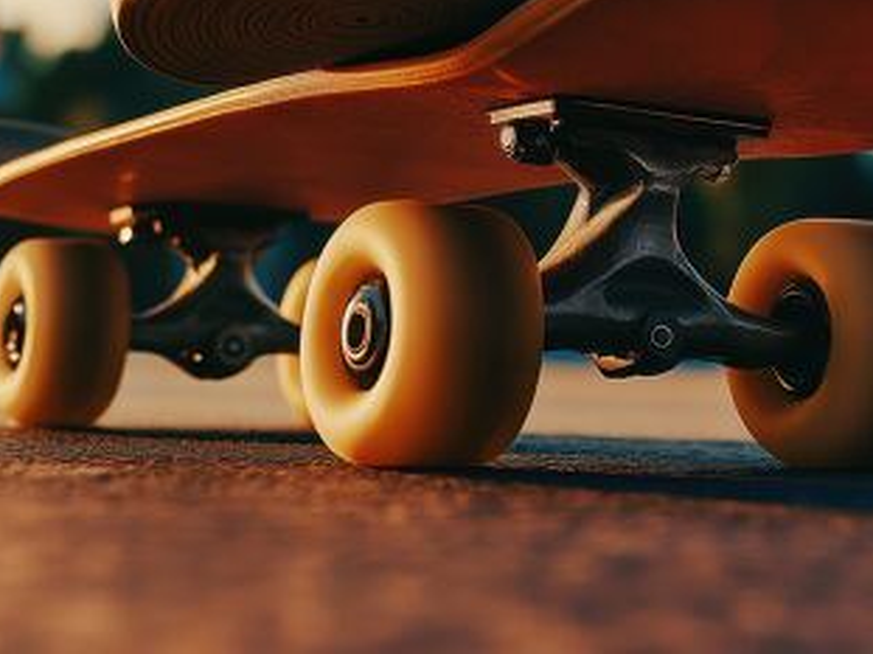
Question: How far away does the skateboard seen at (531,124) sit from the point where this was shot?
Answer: Estimated at 82.8 cm.

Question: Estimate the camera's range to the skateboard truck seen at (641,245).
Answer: Looks like 82.0 cm.

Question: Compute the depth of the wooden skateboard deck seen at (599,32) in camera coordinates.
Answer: It's about 77.9 cm away.

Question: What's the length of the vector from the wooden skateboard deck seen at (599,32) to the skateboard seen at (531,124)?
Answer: It's about 5.7 cm.

